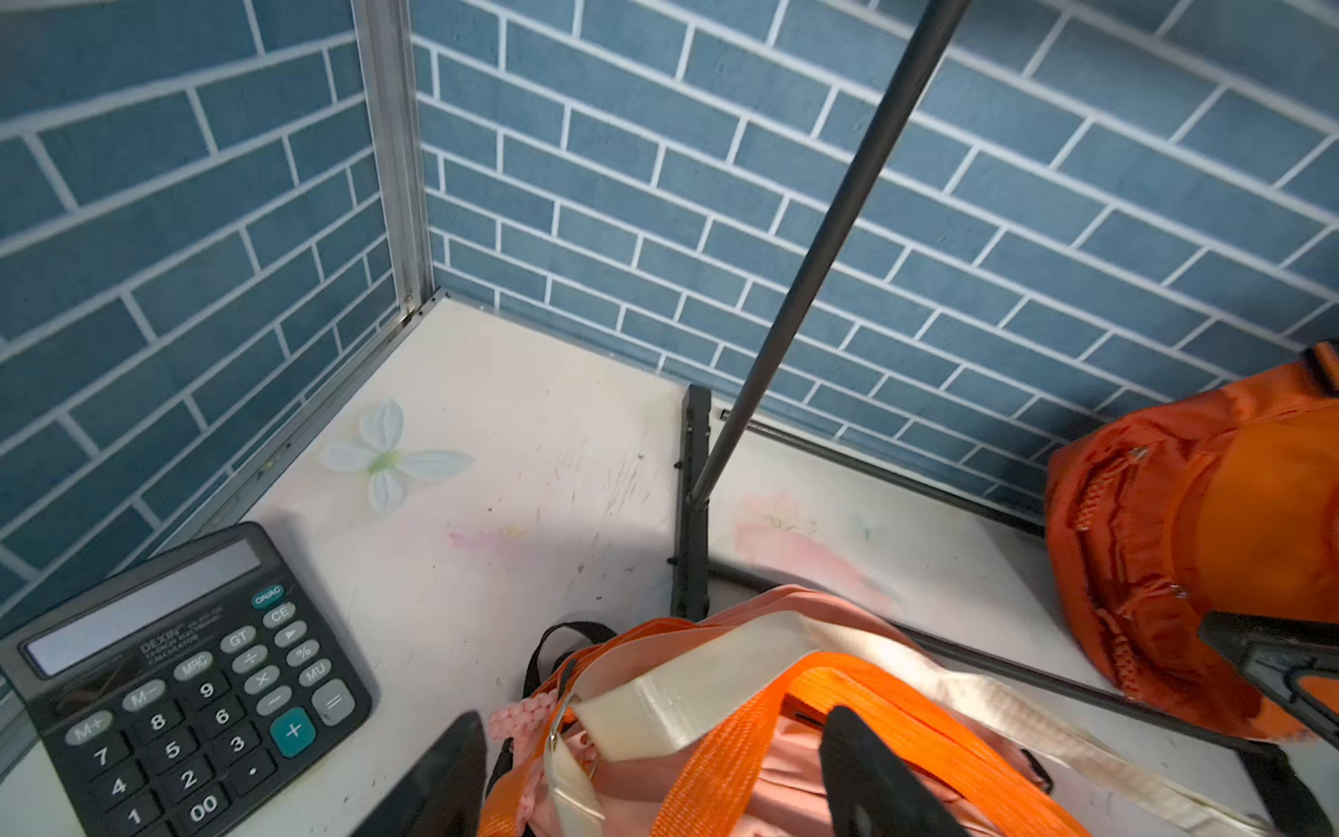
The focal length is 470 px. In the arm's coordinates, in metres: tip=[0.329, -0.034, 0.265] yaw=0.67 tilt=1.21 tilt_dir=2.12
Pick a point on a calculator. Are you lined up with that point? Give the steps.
Calculator: at (188, 689)
Where the gripper would land if lowered straight down: (557, 802)
Offset right in the image ≈ -0.192 m
Offset up in the image ≈ 0.052 m
Image right, in the arm's axes = (cos(yaw), sin(yaw)) = (cos(0.67), sin(0.67)) = (0.784, 0.621)
Image up, in the arm's axes = (-sin(yaw), cos(yaw)) = (-0.621, 0.784)
Move = offset right × image right + offset up × image up = -0.192 × (0.784, 0.621) + 0.052 × (-0.621, 0.784) = (-0.183, -0.078) m
New position = tip + move = (0.329, -0.034) + (-0.183, -0.078) = (0.146, -0.112) m
Length of the move = √((-0.183)² + (-0.078)²) = 0.199 m
Lined up (within 0.02 m)? 0.199 ≥ 0.02, so no
